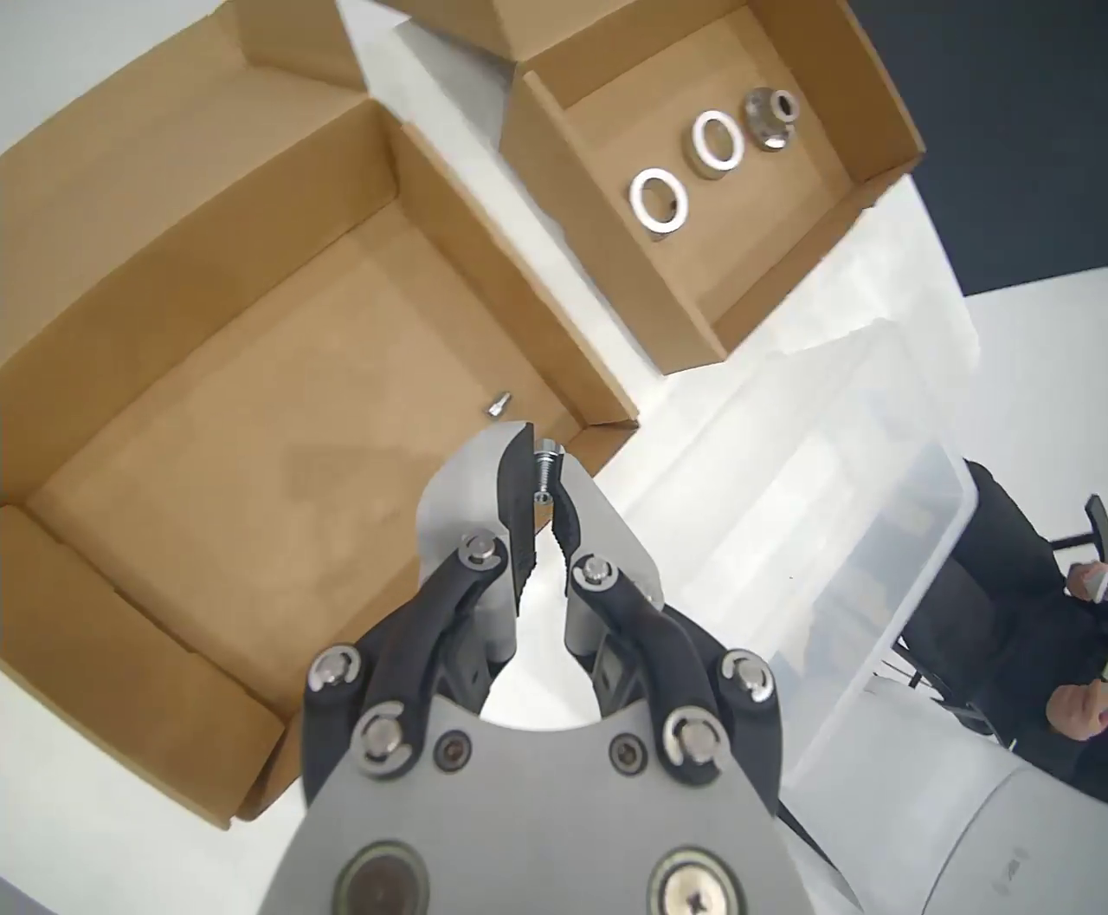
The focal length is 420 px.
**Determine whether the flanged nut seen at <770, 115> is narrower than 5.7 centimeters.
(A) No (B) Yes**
(B)

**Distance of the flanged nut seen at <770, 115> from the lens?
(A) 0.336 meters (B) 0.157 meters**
(A)

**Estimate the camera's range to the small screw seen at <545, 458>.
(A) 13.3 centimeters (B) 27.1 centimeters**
(A)

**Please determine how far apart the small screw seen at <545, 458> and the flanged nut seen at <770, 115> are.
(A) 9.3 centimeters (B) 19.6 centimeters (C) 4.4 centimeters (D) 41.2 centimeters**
(D)

